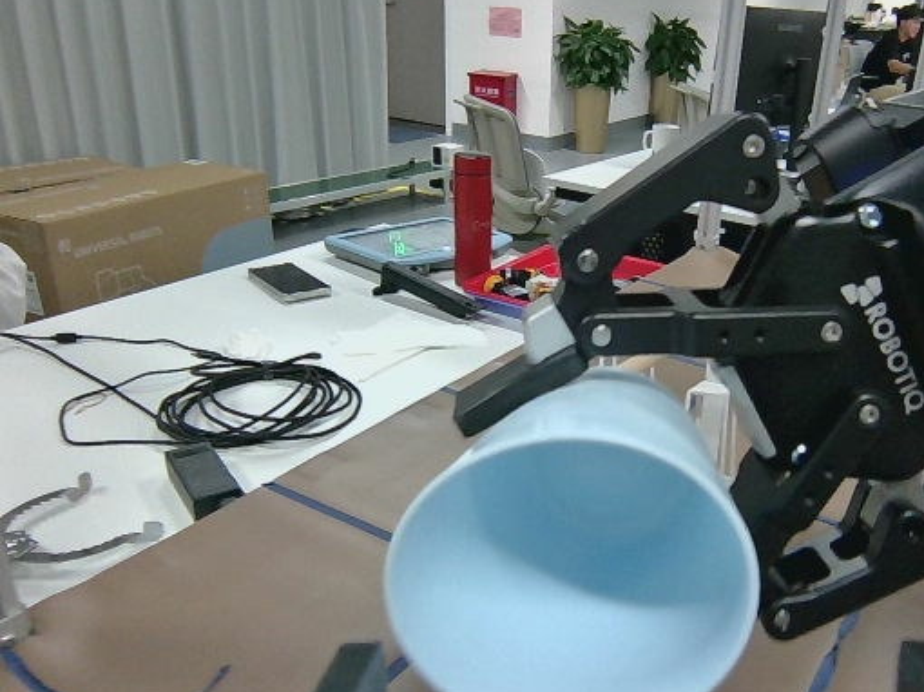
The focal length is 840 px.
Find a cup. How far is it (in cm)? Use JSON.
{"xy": [571, 582], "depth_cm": 22.0}
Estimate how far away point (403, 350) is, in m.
1.19
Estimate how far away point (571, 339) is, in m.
0.23
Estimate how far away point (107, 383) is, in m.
1.04
